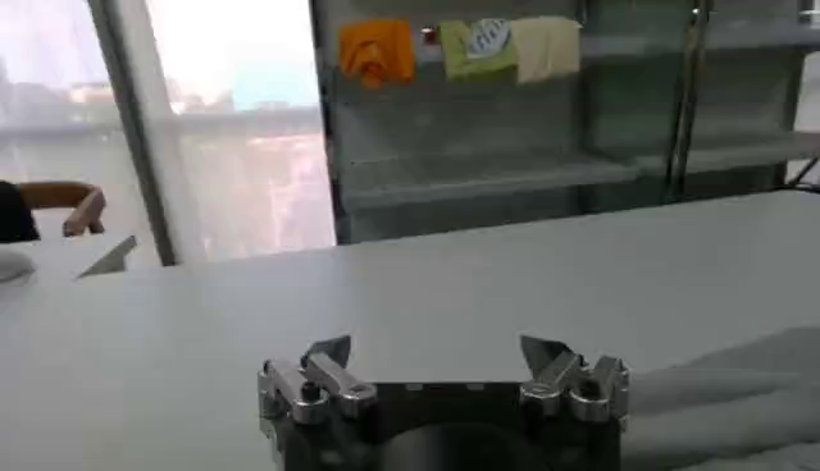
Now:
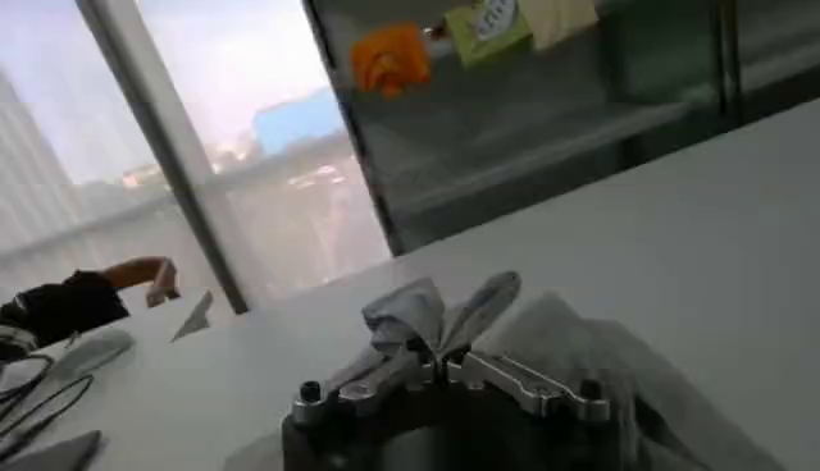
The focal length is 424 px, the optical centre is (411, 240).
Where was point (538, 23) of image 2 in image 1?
[526, 57]
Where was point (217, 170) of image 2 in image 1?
[177, 110]
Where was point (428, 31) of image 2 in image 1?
[424, 33]
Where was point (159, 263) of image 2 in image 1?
[87, 191]
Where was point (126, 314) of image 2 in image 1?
[36, 237]
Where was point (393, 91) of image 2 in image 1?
[374, 83]
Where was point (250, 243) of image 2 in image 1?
[194, 194]
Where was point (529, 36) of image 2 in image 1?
[514, 67]
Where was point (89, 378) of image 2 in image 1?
out of view
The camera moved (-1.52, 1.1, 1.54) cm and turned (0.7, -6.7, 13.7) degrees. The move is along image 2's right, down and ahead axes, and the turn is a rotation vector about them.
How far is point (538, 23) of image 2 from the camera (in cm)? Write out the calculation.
Same point in image 1: (526, 57)
Lens distortion: small
With the camera's turn undone = (526, 57) rotated by (-0.7, 6.7, -13.7) degrees = (532, 29)
Shift in x = 532 − 538 = -6 px, too small to triangulate
Estimated depth ≈ 107.1 cm
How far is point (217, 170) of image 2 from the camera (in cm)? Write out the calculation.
Same point in image 1: (177, 110)
Lens distortion: small
With the camera's turn undone = (177, 110) rotated by (-0.7, 6.7, -13.7) degrees = (217, 173)
Shift in y = 173 − 170 = 3 px, too small to triangulate
Estimated depth ≈ 164.9 cm
